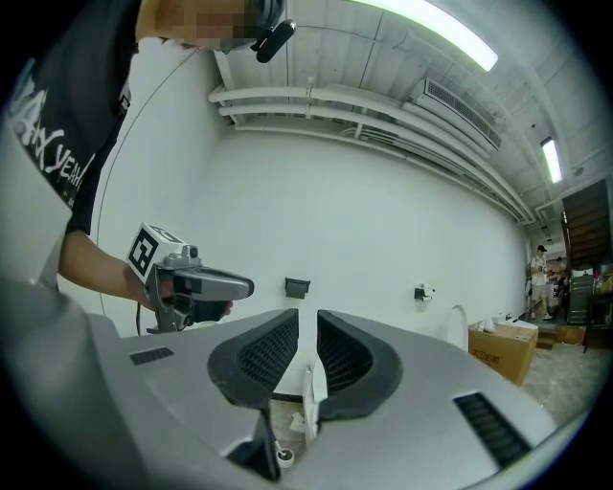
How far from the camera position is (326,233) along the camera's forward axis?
48.97 inches

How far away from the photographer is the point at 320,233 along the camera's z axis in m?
1.239

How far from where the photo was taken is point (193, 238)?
3.891 ft

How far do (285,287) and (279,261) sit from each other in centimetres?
22.6

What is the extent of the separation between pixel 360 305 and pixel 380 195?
1085 millimetres

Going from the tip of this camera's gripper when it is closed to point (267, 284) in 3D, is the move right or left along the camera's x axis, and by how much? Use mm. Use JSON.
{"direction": "left", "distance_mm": 319}

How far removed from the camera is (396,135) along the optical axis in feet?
4.299

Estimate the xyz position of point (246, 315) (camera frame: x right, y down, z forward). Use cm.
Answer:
(-50.3, 63.7, 105.1)

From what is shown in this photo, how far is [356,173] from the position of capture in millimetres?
1423

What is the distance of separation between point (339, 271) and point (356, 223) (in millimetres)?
464

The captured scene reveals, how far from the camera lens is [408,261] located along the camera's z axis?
1.202m

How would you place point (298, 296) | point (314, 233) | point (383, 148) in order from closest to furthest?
point (298, 296) → point (314, 233) → point (383, 148)

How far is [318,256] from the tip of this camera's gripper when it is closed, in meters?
1.093

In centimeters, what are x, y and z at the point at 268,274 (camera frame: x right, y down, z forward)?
(-32.1, 29.7, 113.9)

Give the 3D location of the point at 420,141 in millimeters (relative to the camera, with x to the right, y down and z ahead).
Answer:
(1242, -1066, 1163)

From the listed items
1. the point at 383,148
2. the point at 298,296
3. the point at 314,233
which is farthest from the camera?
the point at 383,148

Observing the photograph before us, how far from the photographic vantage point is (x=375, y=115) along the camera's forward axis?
122.2 centimetres

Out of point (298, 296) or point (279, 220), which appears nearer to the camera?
point (298, 296)

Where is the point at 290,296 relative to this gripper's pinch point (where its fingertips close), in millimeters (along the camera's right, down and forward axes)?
(-119, 374, 902)

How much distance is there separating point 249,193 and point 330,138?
117.0 cm

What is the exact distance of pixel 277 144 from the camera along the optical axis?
1.489m

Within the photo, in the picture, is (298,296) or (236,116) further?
(236,116)

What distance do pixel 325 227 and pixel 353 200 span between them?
1.331ft

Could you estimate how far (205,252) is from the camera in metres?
1.161

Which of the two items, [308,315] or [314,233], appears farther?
[314,233]

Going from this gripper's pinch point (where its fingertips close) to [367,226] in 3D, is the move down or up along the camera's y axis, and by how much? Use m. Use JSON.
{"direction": "up", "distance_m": 0.161}

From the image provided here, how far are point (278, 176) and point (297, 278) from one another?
995mm
